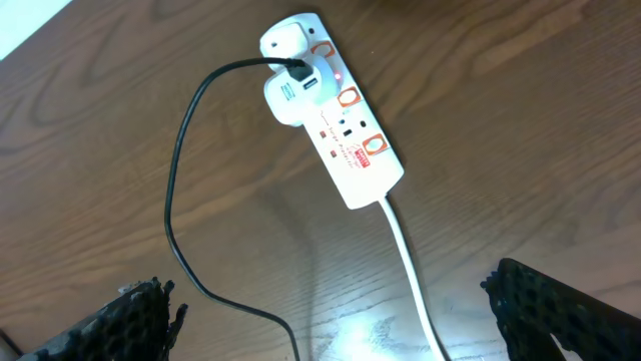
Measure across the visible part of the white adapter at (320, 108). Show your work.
True size ~ 20.8 cm
Opposite edges: (273, 25), (374, 202)
Apparent size = sqrt((374 - 273)**2 + (202 - 25)**2) = 204 px
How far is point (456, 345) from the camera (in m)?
0.322
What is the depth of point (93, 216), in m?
0.431
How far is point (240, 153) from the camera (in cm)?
37.5
